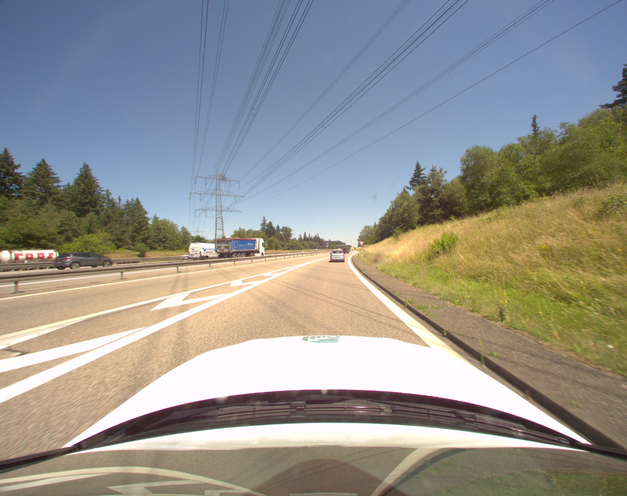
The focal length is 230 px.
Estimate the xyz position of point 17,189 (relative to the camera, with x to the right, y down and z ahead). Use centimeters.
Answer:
(-9358, -1759, 7308)

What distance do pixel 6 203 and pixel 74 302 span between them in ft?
294

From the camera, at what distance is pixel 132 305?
6436 mm

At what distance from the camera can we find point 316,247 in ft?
224

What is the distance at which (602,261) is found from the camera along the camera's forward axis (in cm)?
529

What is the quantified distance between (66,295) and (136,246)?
7784 cm

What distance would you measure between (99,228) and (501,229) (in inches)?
4206

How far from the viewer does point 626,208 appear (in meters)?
6.67

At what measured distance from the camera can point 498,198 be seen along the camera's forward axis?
28362 mm

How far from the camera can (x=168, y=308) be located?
597 cm

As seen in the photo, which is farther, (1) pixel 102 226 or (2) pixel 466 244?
(1) pixel 102 226

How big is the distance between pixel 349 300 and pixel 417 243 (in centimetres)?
1416

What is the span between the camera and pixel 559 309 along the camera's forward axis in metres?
4.36

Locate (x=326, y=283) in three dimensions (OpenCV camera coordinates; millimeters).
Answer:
(400, 1627, 10541)

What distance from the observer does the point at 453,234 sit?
13.5 m

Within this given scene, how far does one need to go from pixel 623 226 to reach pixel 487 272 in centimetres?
316

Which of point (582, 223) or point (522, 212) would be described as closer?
point (582, 223)

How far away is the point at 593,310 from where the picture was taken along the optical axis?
405cm

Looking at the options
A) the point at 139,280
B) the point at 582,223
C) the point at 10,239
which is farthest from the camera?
the point at 10,239

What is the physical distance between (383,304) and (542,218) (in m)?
7.25

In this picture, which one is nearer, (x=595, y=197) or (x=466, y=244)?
(x=595, y=197)

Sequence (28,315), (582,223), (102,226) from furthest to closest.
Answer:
(102,226) → (582,223) → (28,315)

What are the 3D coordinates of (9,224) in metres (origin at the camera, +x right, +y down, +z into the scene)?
(-75.55, -5.46, 57.52)
